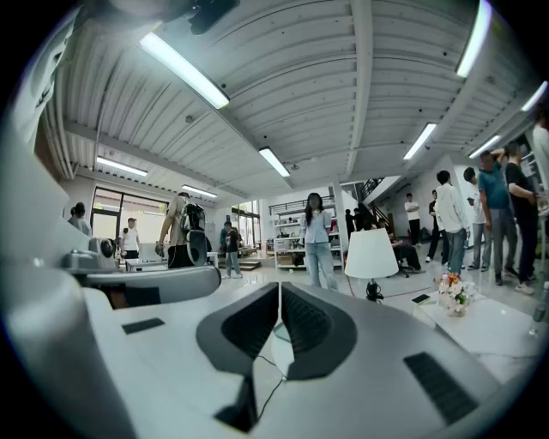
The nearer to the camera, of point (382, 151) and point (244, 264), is point (382, 151).
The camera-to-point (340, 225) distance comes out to 3.7m.
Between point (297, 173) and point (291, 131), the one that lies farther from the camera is point (297, 173).
